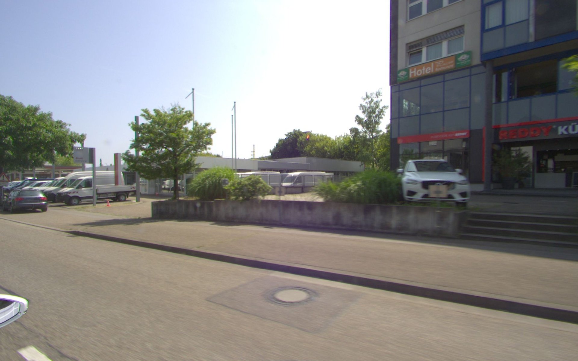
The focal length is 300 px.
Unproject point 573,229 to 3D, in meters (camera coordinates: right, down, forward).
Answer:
(6.60, 0.97, 6.86)

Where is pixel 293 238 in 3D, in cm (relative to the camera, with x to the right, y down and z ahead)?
(11, 135, 789)

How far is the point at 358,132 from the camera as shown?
6092cm

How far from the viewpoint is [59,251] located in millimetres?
7122

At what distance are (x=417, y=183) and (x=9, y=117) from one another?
2748 cm

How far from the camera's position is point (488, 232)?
7448mm

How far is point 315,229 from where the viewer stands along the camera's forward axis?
972 centimetres

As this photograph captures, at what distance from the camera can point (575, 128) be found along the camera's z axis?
14691mm

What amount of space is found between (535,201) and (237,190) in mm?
13178

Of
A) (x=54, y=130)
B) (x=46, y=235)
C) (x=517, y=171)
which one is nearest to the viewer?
(x=46, y=235)

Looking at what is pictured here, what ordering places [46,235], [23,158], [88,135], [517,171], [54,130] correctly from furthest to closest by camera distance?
[88,135], [54,130], [23,158], [517,171], [46,235]

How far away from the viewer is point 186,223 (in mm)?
11703

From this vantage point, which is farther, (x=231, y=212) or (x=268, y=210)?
(x=231, y=212)

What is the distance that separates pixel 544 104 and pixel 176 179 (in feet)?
64.4

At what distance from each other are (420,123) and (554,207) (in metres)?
10.5

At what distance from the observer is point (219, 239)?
7844mm

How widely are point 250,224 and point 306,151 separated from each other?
68.9 meters

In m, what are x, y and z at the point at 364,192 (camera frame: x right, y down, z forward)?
(2.32, 0.20, 9.14)

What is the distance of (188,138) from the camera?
48.6 ft

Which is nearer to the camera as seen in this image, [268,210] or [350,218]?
[350,218]

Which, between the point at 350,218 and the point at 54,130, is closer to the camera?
the point at 350,218

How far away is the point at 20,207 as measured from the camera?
59.6 ft

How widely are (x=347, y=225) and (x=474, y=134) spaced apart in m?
13.4
